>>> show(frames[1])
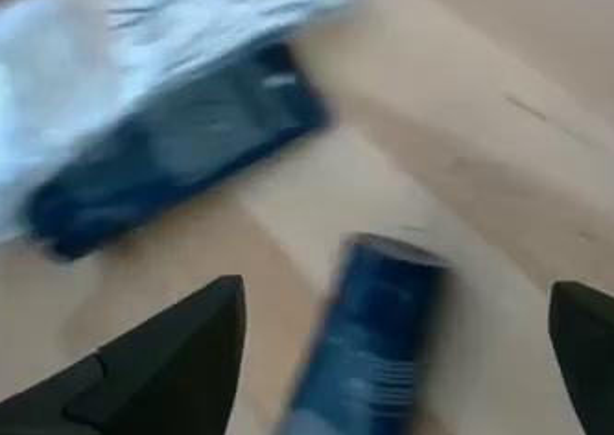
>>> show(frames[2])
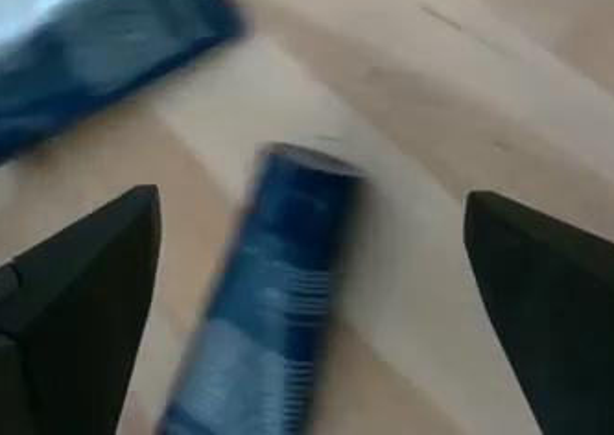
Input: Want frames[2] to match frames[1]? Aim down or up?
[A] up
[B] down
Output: [A] up
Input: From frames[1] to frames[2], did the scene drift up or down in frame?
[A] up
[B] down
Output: [A] up
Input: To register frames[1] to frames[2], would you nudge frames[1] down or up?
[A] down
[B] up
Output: [B] up
